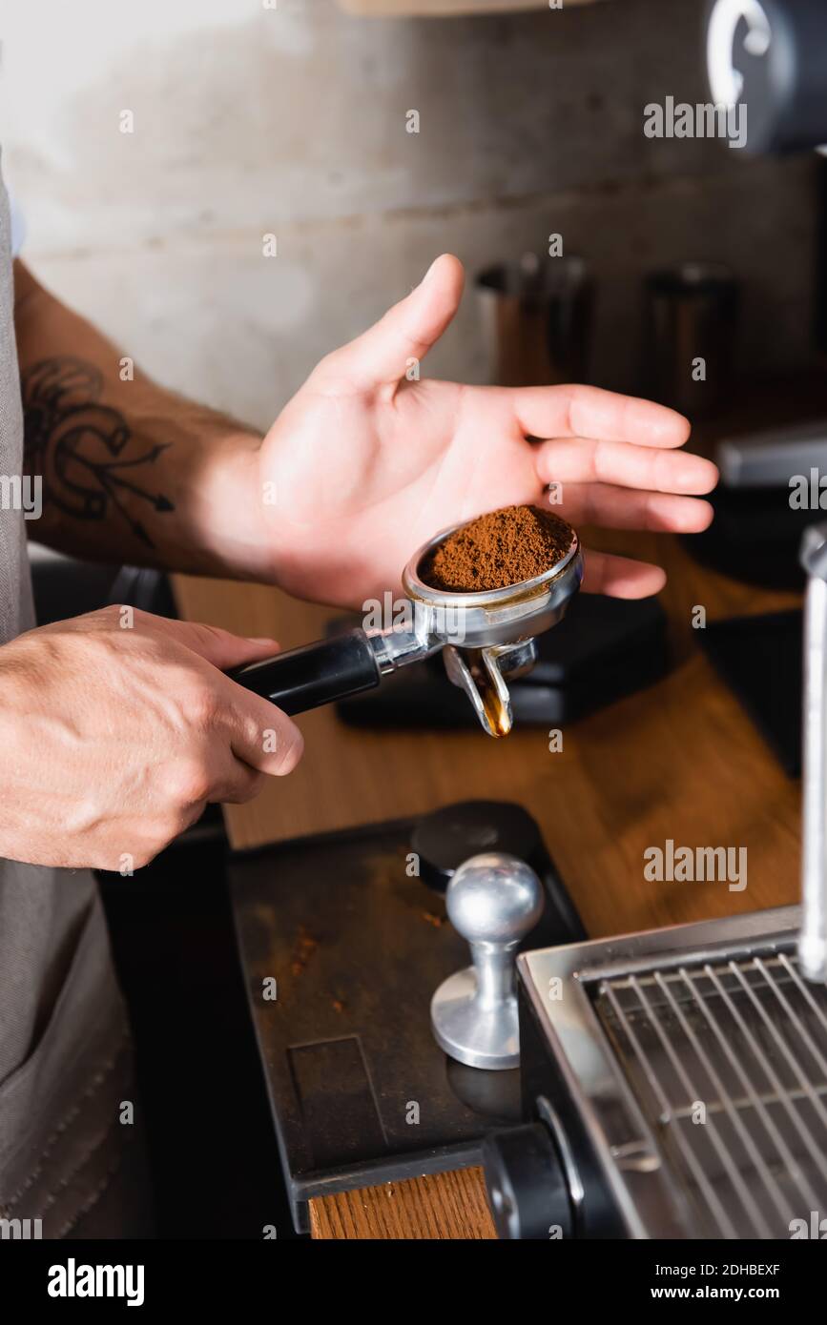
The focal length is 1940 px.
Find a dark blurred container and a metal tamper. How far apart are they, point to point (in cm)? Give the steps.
Dark blurred container: pixel (691, 334), depth ≈ 129.9 cm
Metal tamper: pixel (492, 974), depth ≈ 76.9 cm
Difference across the image ≈ 37.6 cm
Depth difference = 129.9 − 76.9 = 53.0 cm
Straight-line distance = √(difference across the image² + depth difference²) = √(37.6² + 53.0²) = 65.0 cm
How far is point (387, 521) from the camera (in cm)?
89.6
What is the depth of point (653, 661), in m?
0.993
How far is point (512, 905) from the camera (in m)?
0.744
